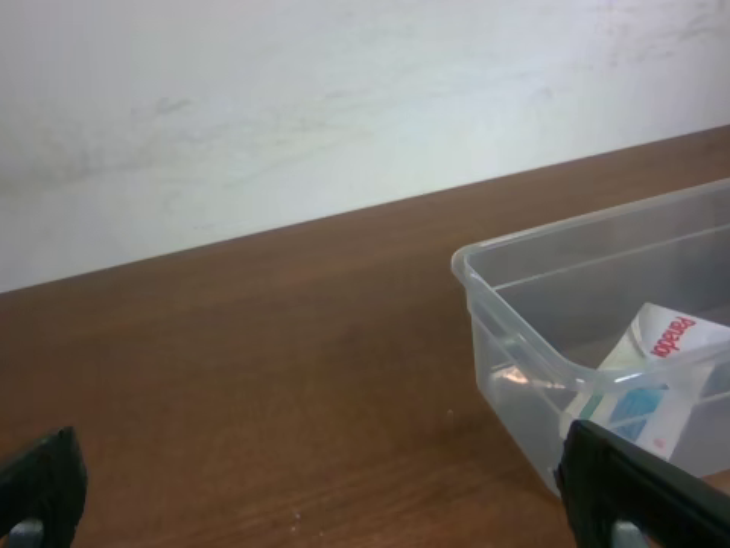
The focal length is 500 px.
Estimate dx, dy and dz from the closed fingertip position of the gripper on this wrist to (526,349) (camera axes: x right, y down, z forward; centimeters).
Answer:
(8.3, 0.1, 14.1)

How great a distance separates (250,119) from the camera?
1.833 feet

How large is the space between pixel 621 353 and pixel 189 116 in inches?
18.77

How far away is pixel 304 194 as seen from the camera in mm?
614

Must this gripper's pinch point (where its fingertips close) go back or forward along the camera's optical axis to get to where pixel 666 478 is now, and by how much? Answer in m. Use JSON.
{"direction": "back", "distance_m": 0.022}

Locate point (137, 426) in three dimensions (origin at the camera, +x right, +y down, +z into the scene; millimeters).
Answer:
(-165, 111, 345)

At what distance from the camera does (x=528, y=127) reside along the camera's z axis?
2.137 ft

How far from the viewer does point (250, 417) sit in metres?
0.343

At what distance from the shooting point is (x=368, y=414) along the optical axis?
13.16 inches

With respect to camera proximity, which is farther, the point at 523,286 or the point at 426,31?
the point at 426,31

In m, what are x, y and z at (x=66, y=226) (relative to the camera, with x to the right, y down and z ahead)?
(-0.353, -0.057, 0.555)

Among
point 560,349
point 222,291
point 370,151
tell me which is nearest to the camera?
point 560,349

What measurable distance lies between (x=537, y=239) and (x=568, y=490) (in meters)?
0.239

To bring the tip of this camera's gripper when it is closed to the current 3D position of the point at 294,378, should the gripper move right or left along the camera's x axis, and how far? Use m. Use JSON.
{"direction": "left", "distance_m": 0.046}

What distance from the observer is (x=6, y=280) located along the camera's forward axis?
564 mm

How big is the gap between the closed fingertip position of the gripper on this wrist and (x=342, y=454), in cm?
22.7

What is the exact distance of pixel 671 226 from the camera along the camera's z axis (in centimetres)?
34.3

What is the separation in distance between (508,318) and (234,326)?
27.2cm

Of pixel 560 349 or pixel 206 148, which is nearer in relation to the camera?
pixel 560 349

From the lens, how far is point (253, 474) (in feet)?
0.989

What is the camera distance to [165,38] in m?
0.501

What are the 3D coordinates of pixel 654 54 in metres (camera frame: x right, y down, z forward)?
(0.366, -0.279, 0.651)

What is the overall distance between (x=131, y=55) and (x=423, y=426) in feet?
1.538

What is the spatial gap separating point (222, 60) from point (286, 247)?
0.216 meters

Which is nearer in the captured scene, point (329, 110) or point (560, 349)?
point (560, 349)

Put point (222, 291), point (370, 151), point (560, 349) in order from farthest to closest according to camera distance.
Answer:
point (370, 151) → point (222, 291) → point (560, 349)

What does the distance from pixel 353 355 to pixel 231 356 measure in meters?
0.103
